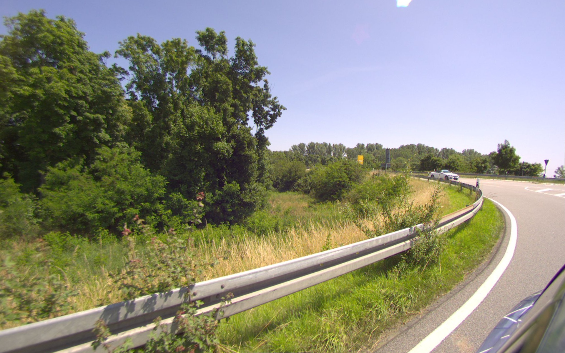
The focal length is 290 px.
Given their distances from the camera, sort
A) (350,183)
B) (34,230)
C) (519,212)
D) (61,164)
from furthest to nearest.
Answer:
(350,183), (61,164), (34,230), (519,212)

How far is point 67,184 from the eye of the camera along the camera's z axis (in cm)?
2284

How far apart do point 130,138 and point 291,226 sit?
55.7 ft

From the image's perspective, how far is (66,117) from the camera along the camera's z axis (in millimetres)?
25081

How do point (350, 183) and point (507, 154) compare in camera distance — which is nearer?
point (350, 183)

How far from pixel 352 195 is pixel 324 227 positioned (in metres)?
15.5

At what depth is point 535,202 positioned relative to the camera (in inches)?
588

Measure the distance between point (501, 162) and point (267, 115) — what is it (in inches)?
1760

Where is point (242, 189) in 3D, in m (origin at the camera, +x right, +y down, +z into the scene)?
(-3.28, 1.41, 26.09)

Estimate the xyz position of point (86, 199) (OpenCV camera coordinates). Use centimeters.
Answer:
(-1284, 170, 1954)

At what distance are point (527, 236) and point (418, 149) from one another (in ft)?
16.6

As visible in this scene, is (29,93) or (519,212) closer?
(519,212)

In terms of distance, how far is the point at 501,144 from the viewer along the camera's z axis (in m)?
53.4

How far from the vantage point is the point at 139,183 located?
2096cm

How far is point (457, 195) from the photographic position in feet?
62.1

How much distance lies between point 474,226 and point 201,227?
21.4m

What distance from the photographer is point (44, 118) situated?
75.4ft

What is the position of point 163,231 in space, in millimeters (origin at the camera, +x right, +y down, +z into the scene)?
(-8653, 4248, 22007)

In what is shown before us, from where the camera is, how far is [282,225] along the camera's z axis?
2668cm

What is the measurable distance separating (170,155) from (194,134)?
27.4 feet

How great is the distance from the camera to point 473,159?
70.8 meters

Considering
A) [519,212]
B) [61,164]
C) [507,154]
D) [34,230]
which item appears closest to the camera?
[519,212]

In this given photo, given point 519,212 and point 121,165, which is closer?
point 519,212
